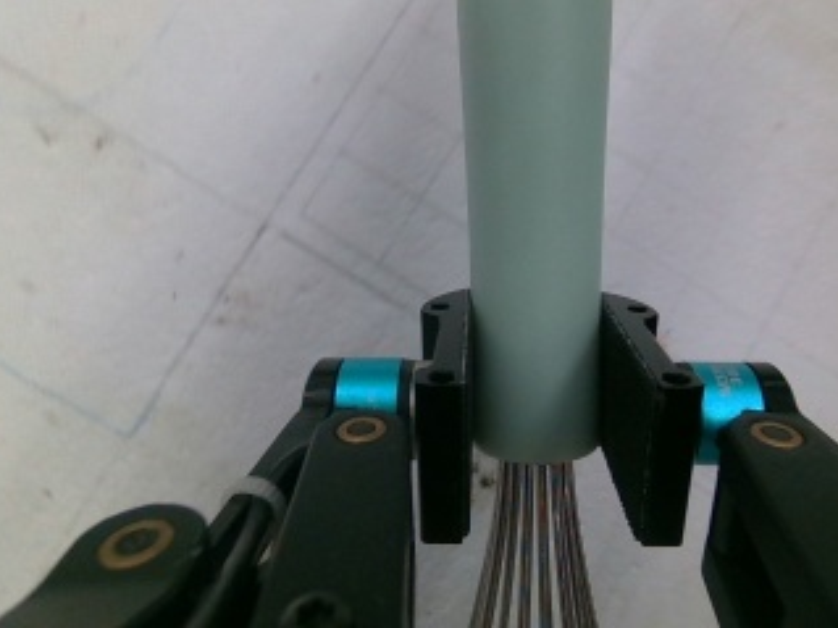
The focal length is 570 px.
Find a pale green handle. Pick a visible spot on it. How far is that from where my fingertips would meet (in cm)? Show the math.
Where the fingertips would meet: pixel (526, 350), depth ≈ 11.4 cm
Pale green handle: pixel (534, 40), depth ≈ 8.1 cm
Forward = object depth − fingertip depth = 8.1 − 11.4 = -3.3 cm
Right of the fingertips ≈ -0.2 cm
Down from the fingertips ≈ -4.6 cm
Distance = √(forward² + right² + down²) = √((-3.3)² + (-0.2)² + (-4.6)²) = 5.7 cm
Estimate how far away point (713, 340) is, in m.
0.146
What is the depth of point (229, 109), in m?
0.144
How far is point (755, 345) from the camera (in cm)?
14.7
